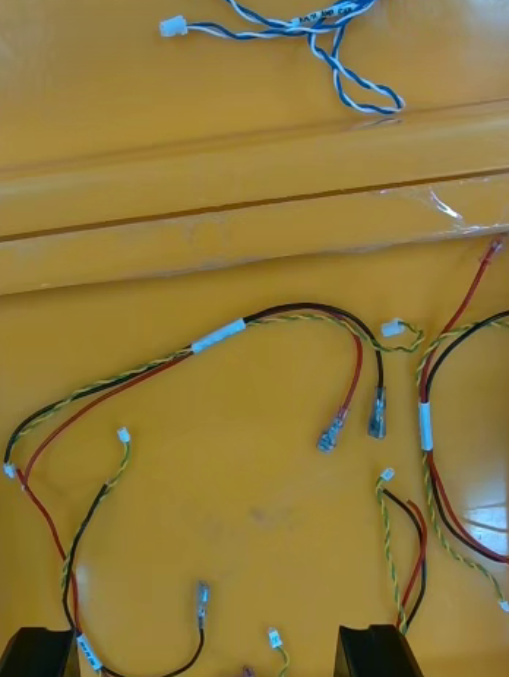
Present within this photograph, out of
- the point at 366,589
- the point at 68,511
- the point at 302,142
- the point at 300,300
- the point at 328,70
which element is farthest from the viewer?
the point at 366,589

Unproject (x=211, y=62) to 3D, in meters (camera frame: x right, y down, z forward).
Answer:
(-0.016, -0.099, 0.210)

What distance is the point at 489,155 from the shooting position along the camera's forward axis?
16.5cm

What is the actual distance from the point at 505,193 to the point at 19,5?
17.3 centimetres

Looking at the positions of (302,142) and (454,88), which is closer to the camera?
(302,142)

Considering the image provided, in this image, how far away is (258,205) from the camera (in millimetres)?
164

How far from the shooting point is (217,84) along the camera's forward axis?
0.212 meters

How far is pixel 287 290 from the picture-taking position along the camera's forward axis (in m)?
0.236

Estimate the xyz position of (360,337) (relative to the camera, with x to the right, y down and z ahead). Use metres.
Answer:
(0.043, 0.000, 0.244)

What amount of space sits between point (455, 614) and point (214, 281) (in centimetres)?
20.8

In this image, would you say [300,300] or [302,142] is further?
[300,300]

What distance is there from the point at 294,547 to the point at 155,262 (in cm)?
16.9

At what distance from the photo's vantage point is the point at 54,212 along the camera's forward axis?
160 millimetres

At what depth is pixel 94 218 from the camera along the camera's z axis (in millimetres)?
161

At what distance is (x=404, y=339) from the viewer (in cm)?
24.5

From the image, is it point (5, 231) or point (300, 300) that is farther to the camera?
point (300, 300)

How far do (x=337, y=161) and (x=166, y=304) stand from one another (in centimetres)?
9.9

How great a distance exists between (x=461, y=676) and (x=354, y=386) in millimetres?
179

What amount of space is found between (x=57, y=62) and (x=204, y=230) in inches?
3.88

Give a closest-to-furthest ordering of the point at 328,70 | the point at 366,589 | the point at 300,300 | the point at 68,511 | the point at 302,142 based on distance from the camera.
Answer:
the point at 302,142 < the point at 328,70 < the point at 300,300 < the point at 68,511 < the point at 366,589

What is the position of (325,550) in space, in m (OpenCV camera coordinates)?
(0.034, 0.101, 0.274)

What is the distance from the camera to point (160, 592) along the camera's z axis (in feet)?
0.904

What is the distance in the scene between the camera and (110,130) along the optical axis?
0.214 meters
